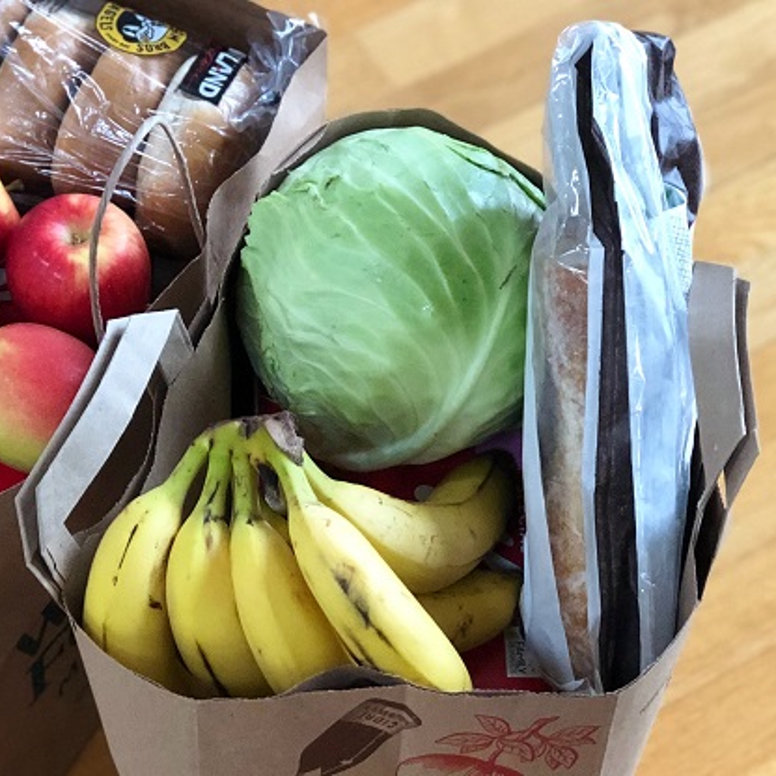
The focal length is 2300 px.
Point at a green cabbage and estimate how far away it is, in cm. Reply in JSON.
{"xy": [390, 295], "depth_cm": 112.8}
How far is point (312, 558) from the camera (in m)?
1.032
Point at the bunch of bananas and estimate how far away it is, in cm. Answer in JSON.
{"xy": [297, 571], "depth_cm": 106.0}
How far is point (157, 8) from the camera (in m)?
1.339
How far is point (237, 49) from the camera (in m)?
1.330
